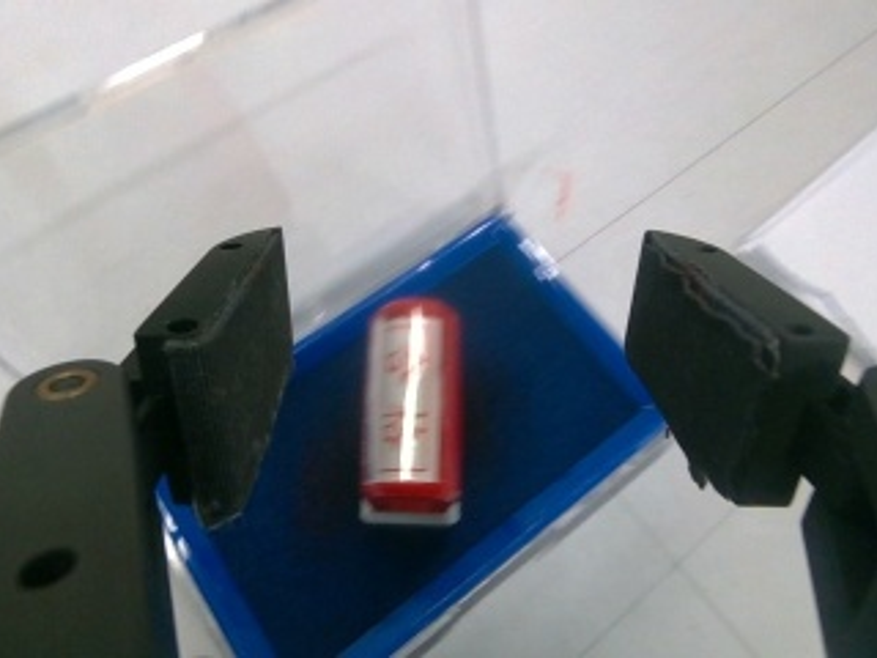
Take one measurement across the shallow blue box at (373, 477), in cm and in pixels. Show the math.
True size: about 12.9 cm
Edge pixels: (212, 608), (583, 308)
Apparent size = sqrt((583 - 212)^2 + (608 - 308)^2) = 477 px
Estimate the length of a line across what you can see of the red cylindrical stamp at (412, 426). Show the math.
True size: about 5.4 cm
Edge pixels: (412, 300), (412, 522)
Apparent size = 522 - 300 = 222 px
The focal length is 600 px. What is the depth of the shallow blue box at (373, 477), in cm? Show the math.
Distance = focal length * true size / apparent size = 600 * 12.9 / 477 = 16.2 cm
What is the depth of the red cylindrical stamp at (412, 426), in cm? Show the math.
Distance = focal length * true size / apparent size = 600 * 5.4 / 222 = 14.6 cm
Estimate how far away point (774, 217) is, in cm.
20.8
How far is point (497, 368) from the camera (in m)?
0.172
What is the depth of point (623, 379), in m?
0.171
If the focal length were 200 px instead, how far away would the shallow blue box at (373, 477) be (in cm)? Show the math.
Distance = focal length * true size / apparent size = 200 * 12.9 / 477 = 5.4 cm
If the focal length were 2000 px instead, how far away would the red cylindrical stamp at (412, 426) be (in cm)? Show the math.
Distance = focal length * true size / apparent size = 2000 * 5.4 / 222 = 48.6 cm
